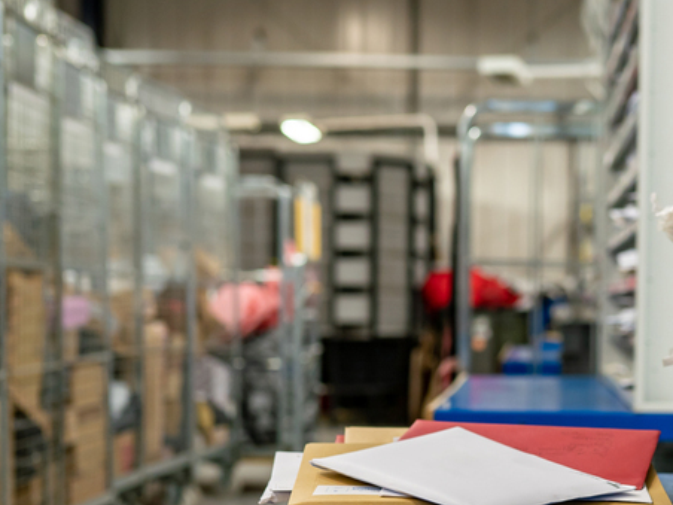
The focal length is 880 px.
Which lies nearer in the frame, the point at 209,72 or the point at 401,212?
the point at 401,212

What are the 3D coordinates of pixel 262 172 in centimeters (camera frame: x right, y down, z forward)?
(-58, -68, 800)

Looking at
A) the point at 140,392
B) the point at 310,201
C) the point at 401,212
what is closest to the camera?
the point at 140,392

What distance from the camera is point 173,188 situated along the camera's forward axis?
191 inches

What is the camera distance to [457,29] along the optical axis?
881cm

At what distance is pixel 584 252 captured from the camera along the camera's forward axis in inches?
285

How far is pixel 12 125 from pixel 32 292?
0.59 meters

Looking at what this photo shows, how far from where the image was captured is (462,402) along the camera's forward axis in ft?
7.97

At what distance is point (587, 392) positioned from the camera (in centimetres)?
273

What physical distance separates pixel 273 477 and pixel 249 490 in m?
4.33

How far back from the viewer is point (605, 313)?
374 centimetres

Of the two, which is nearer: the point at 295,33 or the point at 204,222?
the point at 204,222

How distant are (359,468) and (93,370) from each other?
2.86 metres

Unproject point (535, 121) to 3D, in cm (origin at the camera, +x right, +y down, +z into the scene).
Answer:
(114, -76, 503)

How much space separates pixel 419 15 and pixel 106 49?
298 cm

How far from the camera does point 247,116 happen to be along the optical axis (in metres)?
8.66

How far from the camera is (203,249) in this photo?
521cm

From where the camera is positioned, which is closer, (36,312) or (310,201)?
(36,312)

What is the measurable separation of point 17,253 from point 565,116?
277cm

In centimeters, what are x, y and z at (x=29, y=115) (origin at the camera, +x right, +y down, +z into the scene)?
(-106, -47, 353)

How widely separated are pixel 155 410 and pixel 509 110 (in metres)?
2.28

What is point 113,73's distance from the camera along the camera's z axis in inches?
193

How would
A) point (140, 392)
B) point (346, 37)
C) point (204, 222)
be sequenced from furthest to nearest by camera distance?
point (346, 37) → point (204, 222) → point (140, 392)
